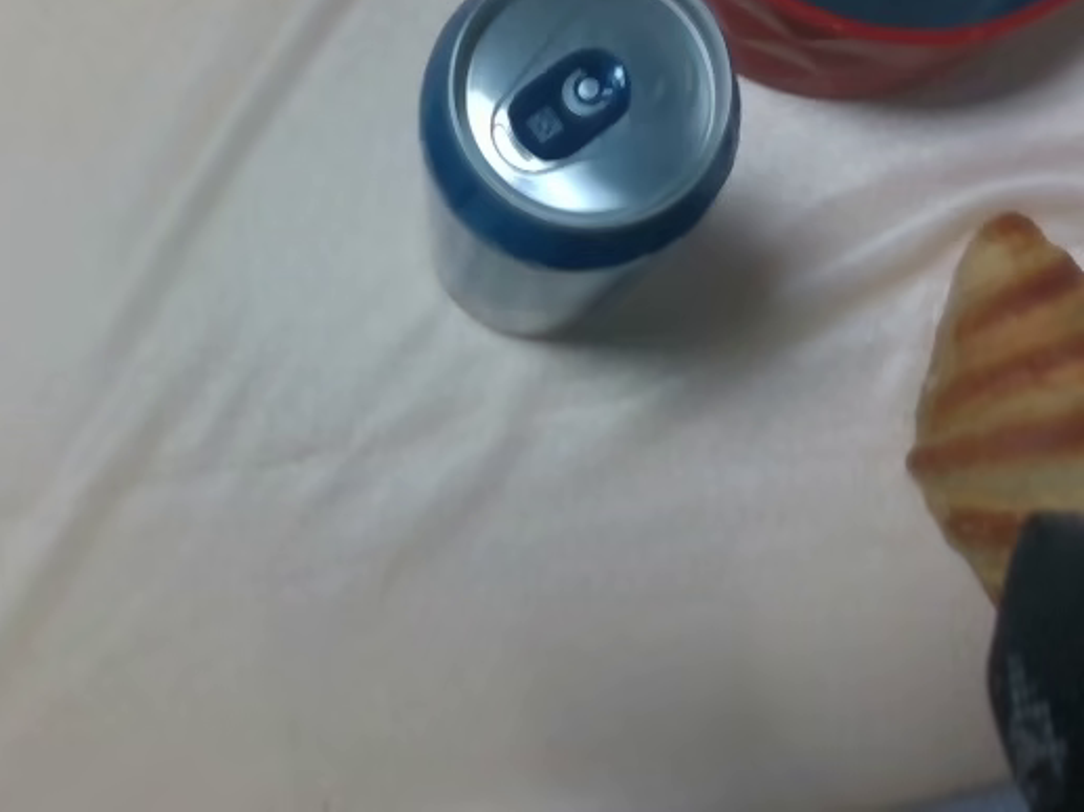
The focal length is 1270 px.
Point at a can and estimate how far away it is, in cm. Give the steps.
Location: (581, 141)
Edge pixels: (423, 156), (736, 124)
Size in pixels = √((736 − 423)² + (156 − 124)²) = 315 px
Actual size ≈ 6.1 cm
Depth = focal length × actual size ÷ size in pixels = 1270 × 6.1 ÷ 315 = 24.6 cm
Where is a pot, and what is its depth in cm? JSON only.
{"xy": [814, 45], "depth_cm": 36.9}
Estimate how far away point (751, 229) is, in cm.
41.2
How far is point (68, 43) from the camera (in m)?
0.419
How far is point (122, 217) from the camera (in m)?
0.411
